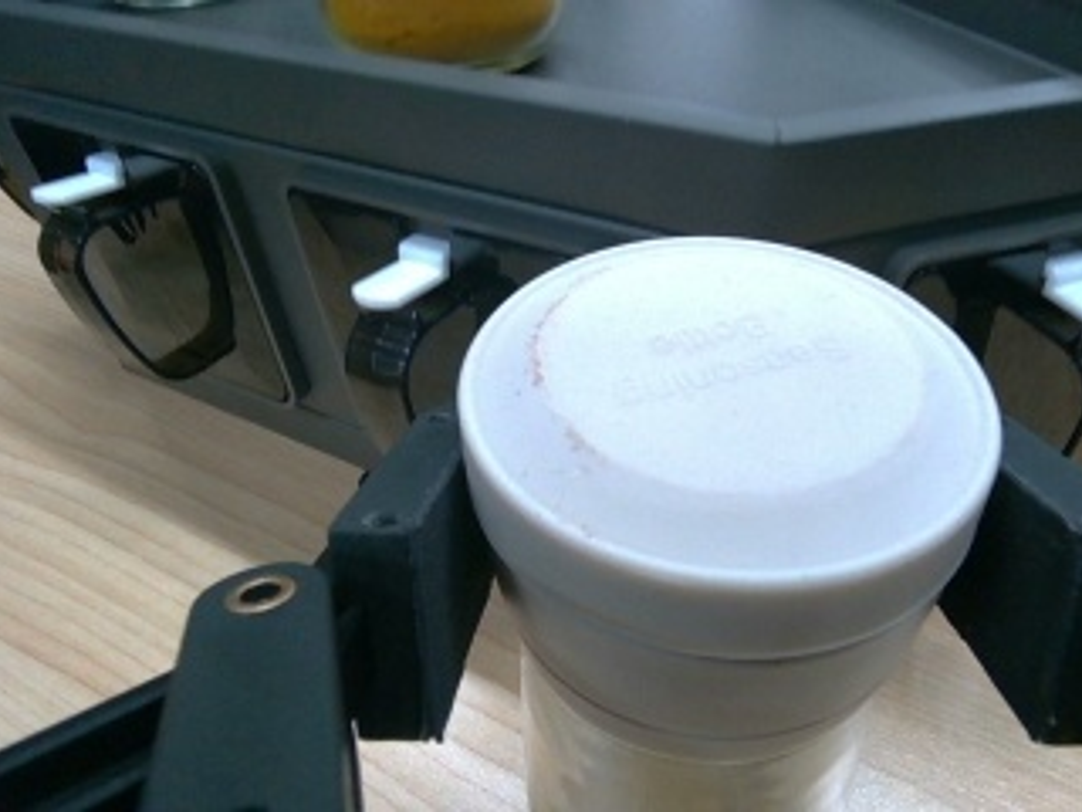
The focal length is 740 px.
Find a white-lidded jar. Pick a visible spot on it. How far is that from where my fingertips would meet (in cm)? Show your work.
Where the fingertips would meet: at (699, 449), depth ≈ 11.2 cm
White-lidded jar: at (728, 417), depth ≈ 7.4 cm
Ahead = object depth - fingertip depth = 7.4 - 11.2 = -3.8 cm
Right of the fingertips ≈ 0.0 cm
Down from the fingertips ≈ -0.5 cm
Total distance = √(ahead² + right² + down²) = √((-3.8)² + 0.0² + (-0.5)²) = 3.8 cm
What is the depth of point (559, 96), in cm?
11.7
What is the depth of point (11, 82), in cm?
18.0
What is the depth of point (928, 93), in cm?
17.4
